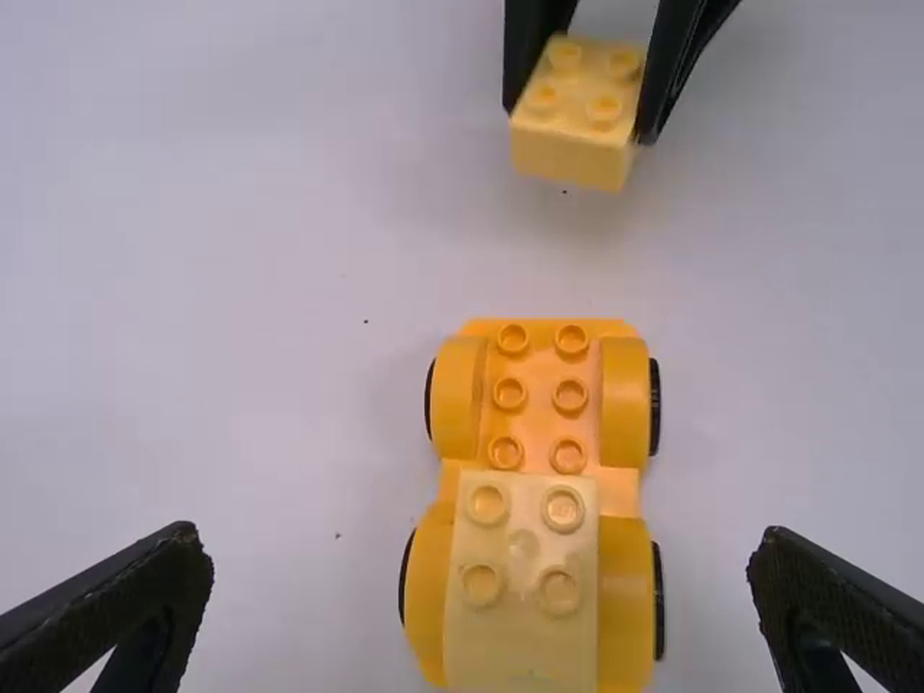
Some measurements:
Question: Not the length, the width: how wide is the fitted block at (572, 119)? (in cm) Tell me briefly.
Answer: Around 3.1 centimetres, I'd say.

